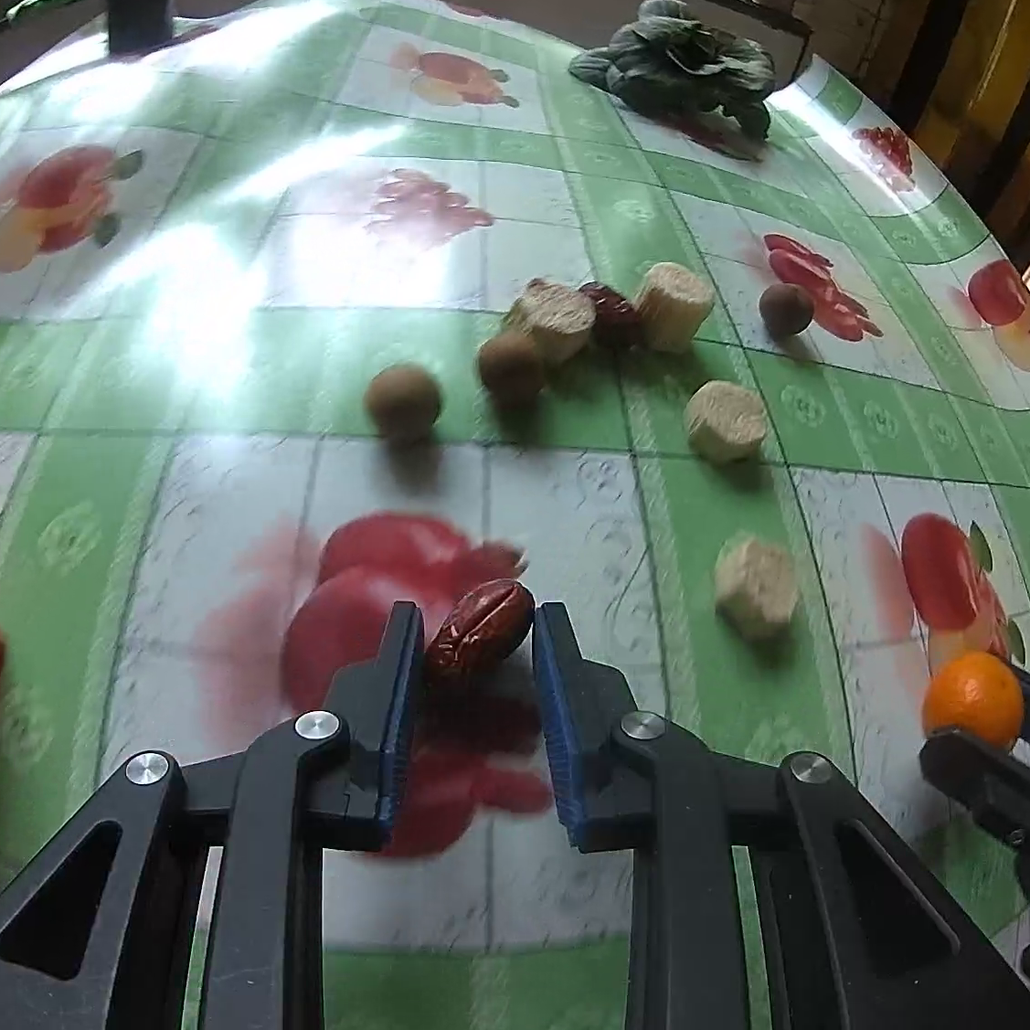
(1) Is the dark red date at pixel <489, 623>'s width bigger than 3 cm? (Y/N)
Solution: N
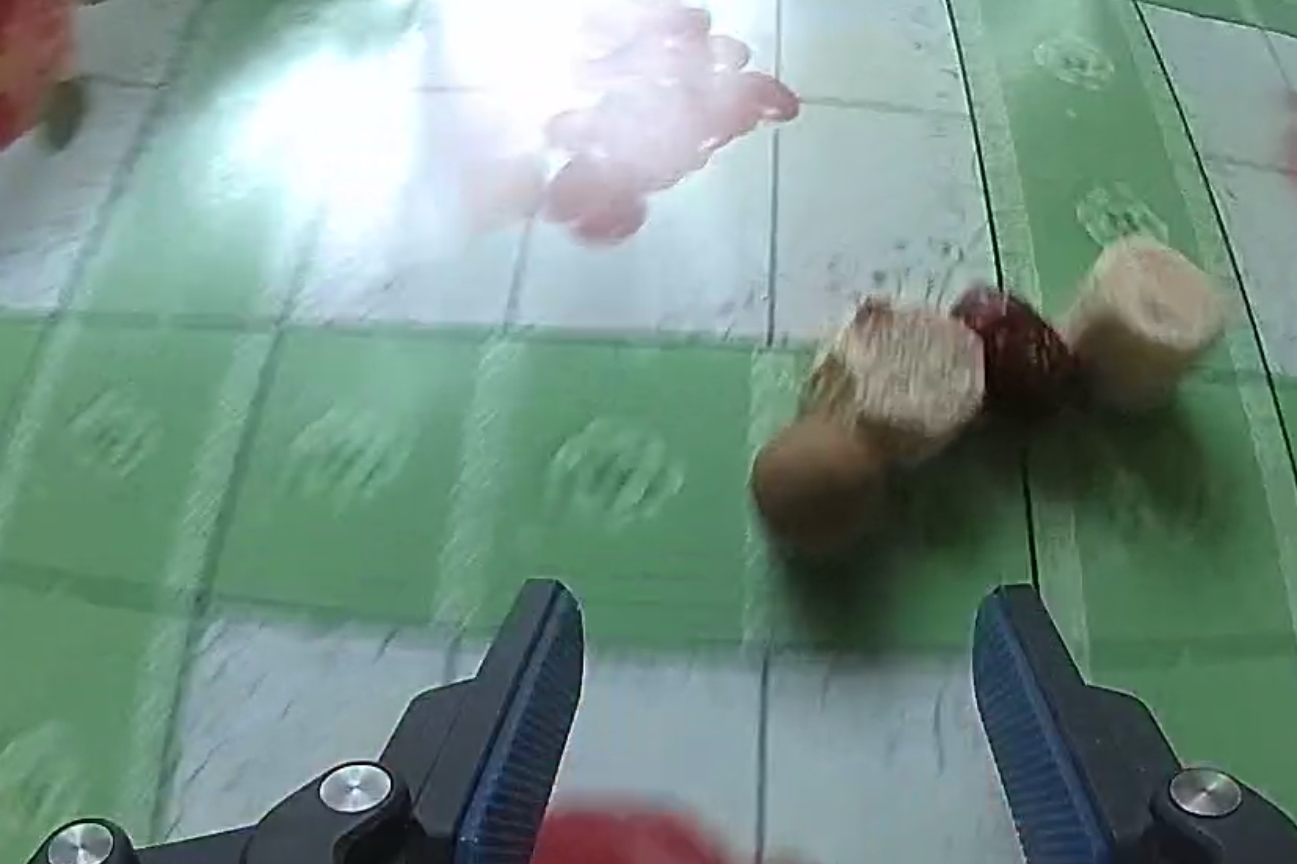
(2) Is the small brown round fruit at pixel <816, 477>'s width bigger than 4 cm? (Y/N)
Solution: N
